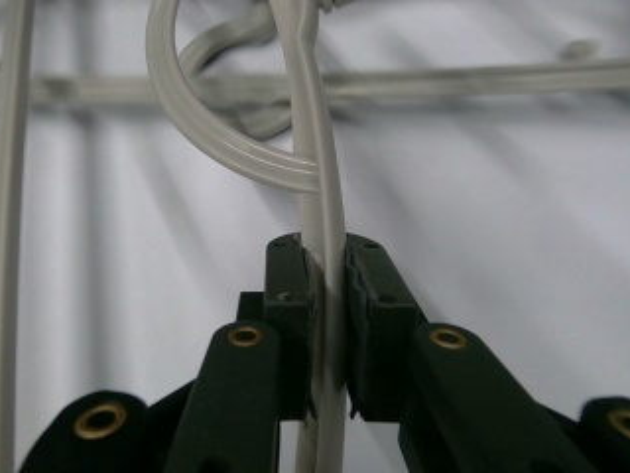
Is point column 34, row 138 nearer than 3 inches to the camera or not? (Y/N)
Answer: N
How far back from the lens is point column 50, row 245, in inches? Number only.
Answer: 5.8
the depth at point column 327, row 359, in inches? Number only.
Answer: 3.4
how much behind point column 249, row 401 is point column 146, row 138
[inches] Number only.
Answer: 4.5
